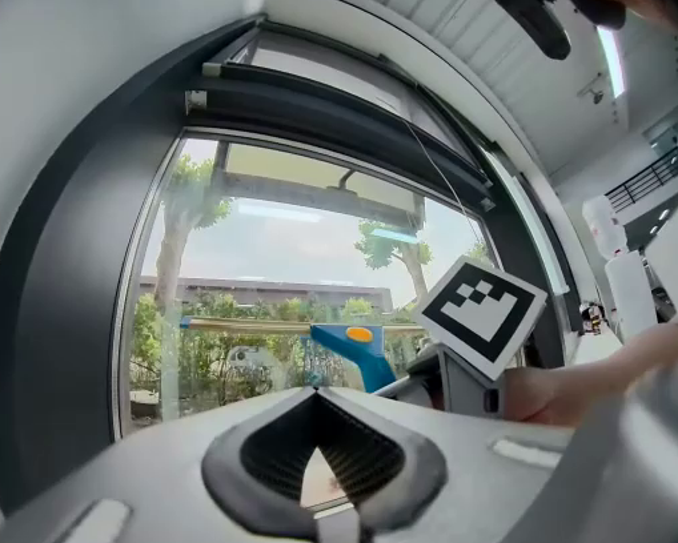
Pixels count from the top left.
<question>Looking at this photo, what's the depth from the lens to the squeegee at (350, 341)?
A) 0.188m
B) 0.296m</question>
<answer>A) 0.188m</answer>
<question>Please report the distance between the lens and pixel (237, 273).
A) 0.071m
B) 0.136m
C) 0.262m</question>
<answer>C) 0.262m</answer>
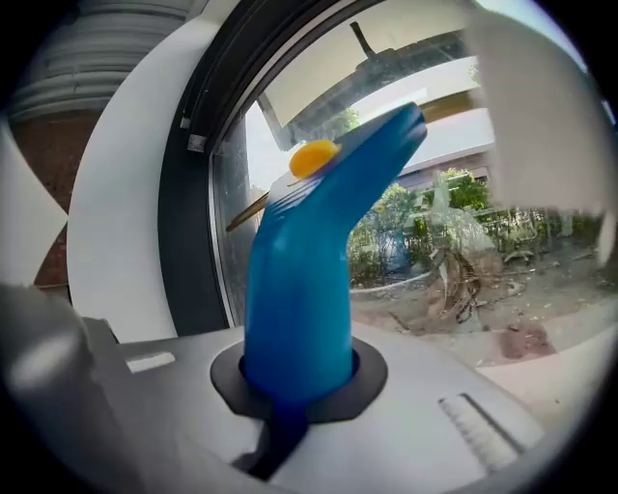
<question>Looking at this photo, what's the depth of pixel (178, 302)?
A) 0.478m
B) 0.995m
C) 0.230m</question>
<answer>C) 0.230m</answer>
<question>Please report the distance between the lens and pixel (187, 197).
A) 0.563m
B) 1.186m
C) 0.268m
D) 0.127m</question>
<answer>C) 0.268m</answer>
